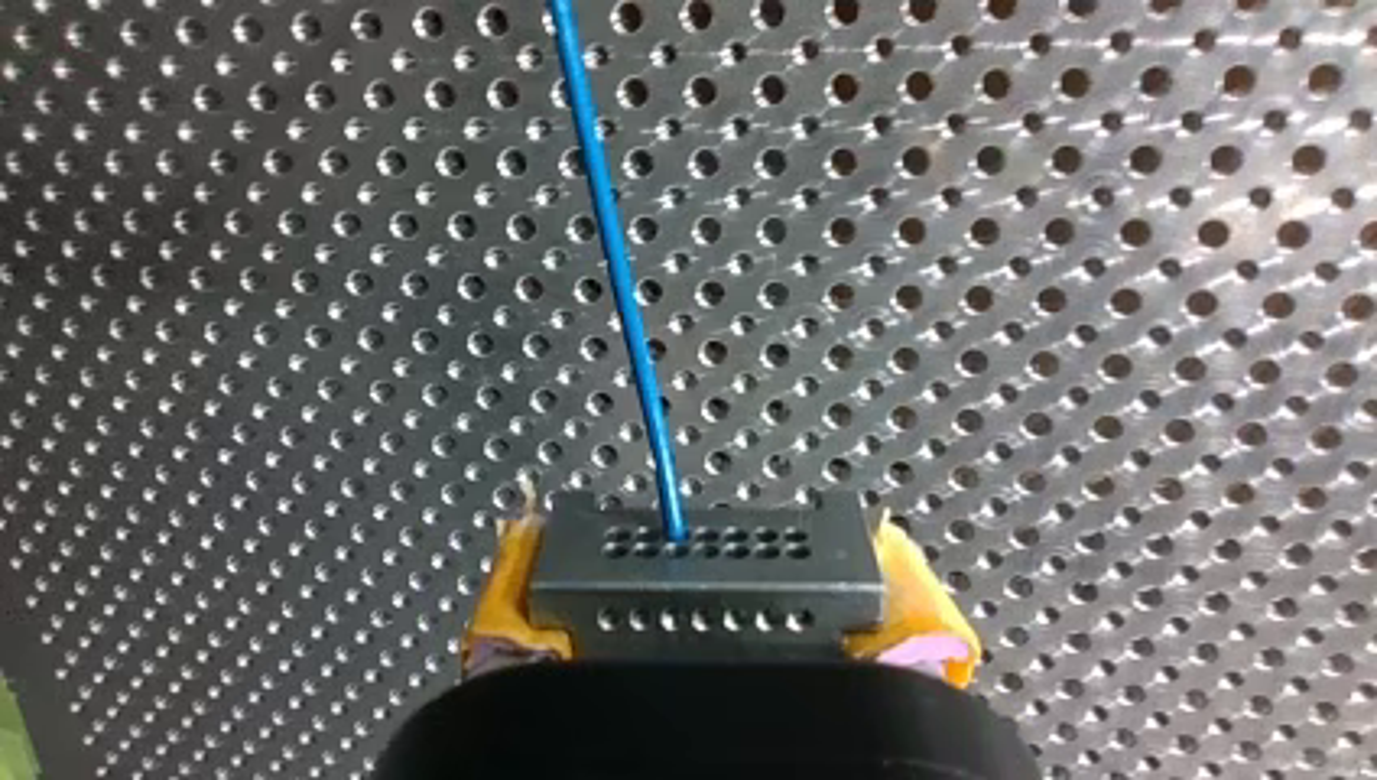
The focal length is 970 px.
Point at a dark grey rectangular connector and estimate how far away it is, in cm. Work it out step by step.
Pixel: (751, 593)
Opposite edges: (534, 576), (881, 576)
Size in the image = 881 - 534 = 347 px
Actual size: about 4.0 cm
Depth = focal length * actual size / size in the image = 970 * 4.0 / 347 = 11.2 cm
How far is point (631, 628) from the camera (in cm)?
11.2
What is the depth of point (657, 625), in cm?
11.2
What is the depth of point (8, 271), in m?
0.357
